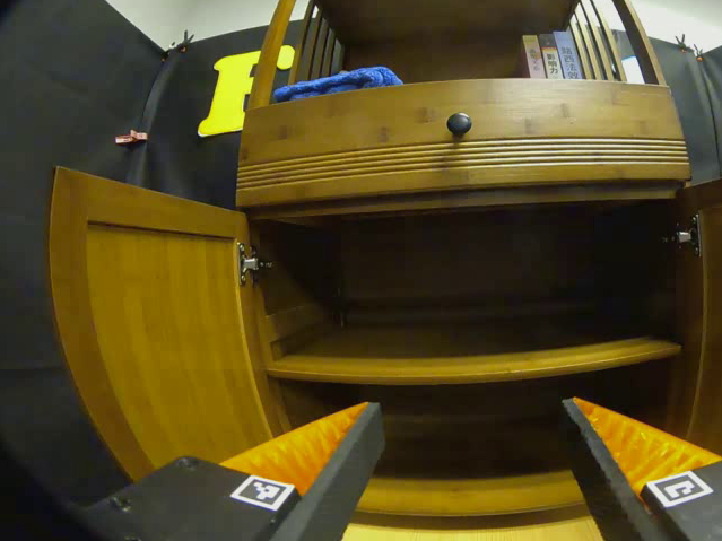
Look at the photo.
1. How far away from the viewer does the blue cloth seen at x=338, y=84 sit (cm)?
44.4 cm or so.
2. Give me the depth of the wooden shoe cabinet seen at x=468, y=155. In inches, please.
Roughly 13.9 in.
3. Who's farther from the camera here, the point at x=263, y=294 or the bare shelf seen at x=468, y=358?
That's the point at x=263, y=294.
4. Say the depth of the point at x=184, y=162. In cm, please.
Depth: 92.5 cm.
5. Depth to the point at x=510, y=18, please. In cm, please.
Its depth is about 59.7 cm.
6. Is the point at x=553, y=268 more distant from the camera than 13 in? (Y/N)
Y
